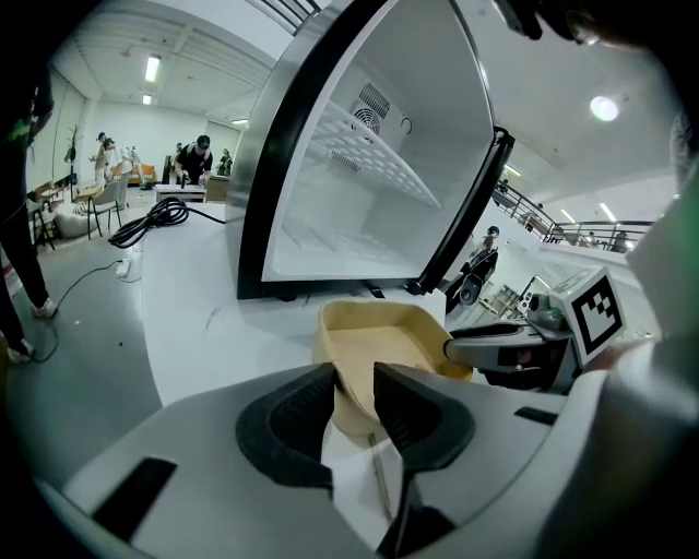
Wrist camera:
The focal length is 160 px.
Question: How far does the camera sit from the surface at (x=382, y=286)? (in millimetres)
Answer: 315 mm

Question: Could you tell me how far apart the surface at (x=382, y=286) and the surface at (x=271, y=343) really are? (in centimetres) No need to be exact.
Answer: 22 cm

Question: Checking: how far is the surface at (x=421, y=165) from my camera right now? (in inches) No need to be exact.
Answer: 15 in

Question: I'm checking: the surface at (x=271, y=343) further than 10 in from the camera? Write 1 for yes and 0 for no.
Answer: 0

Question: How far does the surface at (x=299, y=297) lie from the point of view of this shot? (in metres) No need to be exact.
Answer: 0.22 m

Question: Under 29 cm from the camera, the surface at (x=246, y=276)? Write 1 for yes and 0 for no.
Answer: 1

